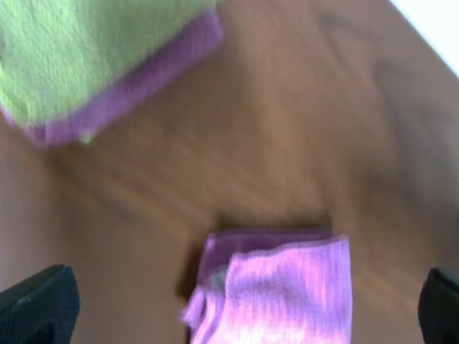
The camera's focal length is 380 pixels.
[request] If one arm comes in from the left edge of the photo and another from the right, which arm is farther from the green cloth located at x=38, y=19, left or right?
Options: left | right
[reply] right
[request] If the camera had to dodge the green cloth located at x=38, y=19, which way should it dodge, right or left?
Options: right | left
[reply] right
